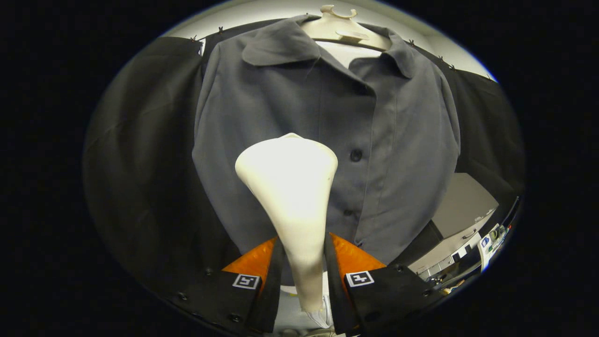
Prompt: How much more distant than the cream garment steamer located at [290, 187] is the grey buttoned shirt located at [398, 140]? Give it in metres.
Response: 0.072 m

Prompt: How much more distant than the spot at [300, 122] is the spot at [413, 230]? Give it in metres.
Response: 0.095 m

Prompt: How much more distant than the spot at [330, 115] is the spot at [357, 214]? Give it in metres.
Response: 0.070 m

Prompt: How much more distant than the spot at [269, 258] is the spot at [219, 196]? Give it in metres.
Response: 0.115 m

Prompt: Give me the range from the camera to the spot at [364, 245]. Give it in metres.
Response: 0.292 m

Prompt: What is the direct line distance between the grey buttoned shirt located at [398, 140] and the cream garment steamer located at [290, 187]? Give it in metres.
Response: 0.188 m

